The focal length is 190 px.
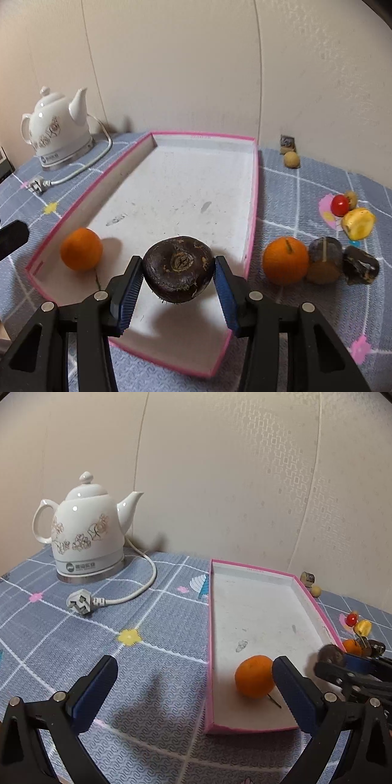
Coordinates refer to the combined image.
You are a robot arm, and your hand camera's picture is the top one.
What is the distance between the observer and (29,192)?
10.65 inches

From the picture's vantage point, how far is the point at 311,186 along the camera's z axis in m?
0.231

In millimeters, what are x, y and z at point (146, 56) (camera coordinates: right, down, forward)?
(-91, -291, 293)

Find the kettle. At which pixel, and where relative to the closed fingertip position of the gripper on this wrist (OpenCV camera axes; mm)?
[56, 133], offset (-273, -186, 166)

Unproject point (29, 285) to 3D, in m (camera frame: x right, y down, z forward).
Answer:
(-0.185, 0.098, 0.125)

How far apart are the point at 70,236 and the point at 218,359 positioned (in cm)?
15.3

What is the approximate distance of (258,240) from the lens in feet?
0.559

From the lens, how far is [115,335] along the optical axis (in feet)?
0.184

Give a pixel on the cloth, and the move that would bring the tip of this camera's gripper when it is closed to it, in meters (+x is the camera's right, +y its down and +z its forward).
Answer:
(317, 181), offset (0.197, -0.072, 0.113)

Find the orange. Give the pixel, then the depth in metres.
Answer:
[81, 249], 0.129 metres

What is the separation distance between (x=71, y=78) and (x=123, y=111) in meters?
0.237

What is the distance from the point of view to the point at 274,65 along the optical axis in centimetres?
22.7

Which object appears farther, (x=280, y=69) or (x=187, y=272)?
(x=280, y=69)

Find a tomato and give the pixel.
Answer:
[340, 205]

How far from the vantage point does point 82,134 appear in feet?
1.153

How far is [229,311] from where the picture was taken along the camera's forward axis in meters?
0.074

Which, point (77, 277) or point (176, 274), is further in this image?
point (77, 277)

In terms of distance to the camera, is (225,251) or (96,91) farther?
(96,91)

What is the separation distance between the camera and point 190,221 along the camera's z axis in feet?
0.626

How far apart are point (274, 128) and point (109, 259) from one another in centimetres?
32.5

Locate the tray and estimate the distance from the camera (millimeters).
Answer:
(254, 193), 182 millimeters

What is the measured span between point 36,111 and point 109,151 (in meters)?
0.221
